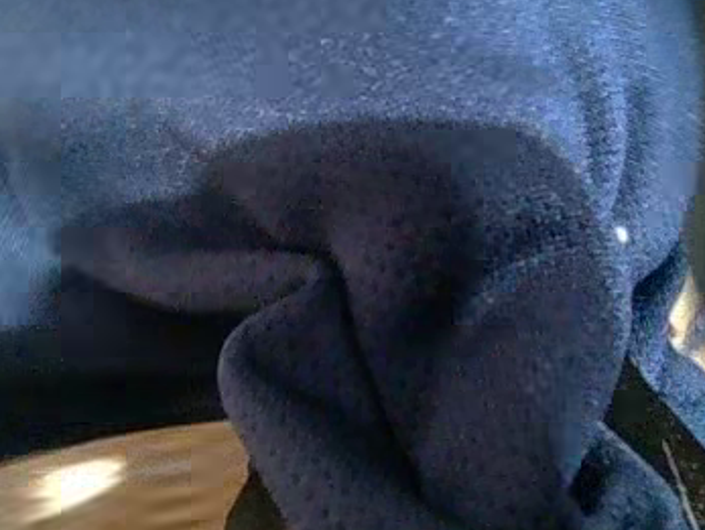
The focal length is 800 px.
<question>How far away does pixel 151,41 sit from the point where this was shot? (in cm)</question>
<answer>12.5</answer>
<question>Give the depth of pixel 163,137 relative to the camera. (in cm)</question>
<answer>12.2</answer>
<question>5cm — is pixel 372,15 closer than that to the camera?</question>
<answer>no</answer>
